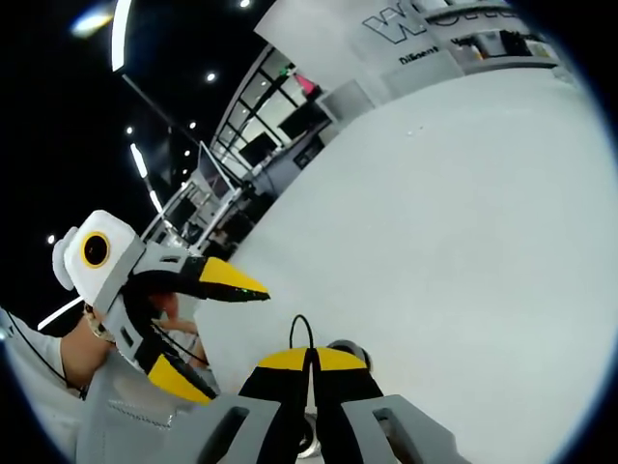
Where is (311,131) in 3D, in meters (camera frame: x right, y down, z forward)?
(-0.002, -1.255, 2.004)

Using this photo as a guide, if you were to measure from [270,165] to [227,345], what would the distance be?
6.966 ft

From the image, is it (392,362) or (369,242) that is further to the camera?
(369,242)

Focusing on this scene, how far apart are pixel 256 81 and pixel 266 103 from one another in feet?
1.602

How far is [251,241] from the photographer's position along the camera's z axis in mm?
557

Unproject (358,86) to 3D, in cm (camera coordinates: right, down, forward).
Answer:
(37.5, -126.8, 123.0)

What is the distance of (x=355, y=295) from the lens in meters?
0.195

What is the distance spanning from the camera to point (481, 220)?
0.142 m

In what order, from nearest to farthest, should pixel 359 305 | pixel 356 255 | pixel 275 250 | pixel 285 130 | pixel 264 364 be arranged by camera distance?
pixel 264 364 → pixel 359 305 → pixel 356 255 → pixel 275 250 → pixel 285 130

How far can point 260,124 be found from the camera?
10.947 ft

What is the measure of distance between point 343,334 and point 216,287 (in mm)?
116

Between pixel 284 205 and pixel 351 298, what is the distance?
0.430m

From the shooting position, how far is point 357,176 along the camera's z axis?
38.2 centimetres

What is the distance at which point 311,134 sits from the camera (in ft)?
6.473

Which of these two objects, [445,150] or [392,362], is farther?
[445,150]

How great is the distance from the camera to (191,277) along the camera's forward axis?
4.80 inches

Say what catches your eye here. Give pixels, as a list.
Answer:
- thin black rubber ring [300,333]
- metal wheel [348,350]

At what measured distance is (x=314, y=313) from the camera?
0.214 meters
